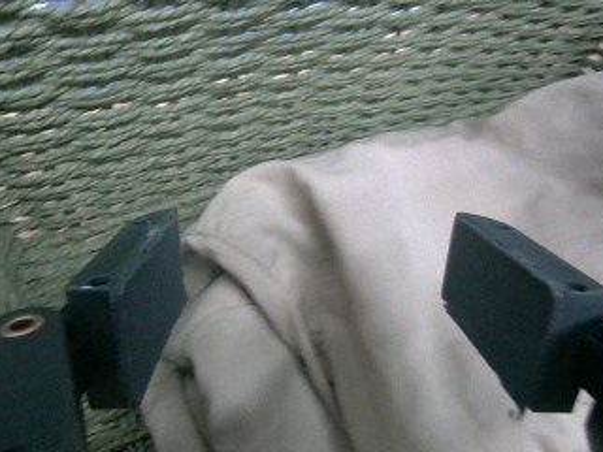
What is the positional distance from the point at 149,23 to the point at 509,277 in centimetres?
12.8

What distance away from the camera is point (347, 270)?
0.132 meters

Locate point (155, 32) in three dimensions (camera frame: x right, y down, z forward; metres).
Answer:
(-0.049, -0.065, 0.134)

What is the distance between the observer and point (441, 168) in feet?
0.706

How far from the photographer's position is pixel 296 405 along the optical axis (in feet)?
0.393

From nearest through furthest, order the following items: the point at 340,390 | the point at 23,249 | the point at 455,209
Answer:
the point at 340,390 < the point at 23,249 < the point at 455,209

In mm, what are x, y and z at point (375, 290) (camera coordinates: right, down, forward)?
(23, 20, 129)

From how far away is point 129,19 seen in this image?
0.417 ft

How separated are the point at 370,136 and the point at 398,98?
0.028 metres

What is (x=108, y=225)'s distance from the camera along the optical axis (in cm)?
18.7

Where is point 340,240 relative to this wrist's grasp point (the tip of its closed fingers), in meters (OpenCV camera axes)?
(0.010, -0.003, 0.024)

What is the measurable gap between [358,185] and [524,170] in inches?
4.58

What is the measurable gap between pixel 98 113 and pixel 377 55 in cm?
12.6

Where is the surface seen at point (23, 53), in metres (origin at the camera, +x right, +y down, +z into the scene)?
(-0.085, -0.053, 0.119)

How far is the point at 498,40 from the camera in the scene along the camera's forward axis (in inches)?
9.17

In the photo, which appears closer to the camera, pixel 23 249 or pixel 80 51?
pixel 80 51

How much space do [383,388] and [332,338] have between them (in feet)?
0.073

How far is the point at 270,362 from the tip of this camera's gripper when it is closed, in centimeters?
3.8

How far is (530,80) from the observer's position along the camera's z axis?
28.4 centimetres

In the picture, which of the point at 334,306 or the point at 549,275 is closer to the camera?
the point at 549,275

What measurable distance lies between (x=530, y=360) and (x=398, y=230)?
0.089 m

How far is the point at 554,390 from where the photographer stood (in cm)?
7.8

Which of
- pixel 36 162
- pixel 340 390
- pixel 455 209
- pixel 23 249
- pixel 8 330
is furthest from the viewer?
pixel 455 209

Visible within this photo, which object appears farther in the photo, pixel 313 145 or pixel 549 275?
pixel 313 145

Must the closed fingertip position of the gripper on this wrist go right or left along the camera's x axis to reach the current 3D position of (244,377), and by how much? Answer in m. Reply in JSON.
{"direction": "left", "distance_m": 0.019}

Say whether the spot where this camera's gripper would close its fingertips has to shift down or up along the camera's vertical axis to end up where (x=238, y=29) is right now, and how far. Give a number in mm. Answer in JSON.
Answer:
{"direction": "up", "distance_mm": 80}

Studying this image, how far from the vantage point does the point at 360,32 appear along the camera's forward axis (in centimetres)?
17.9
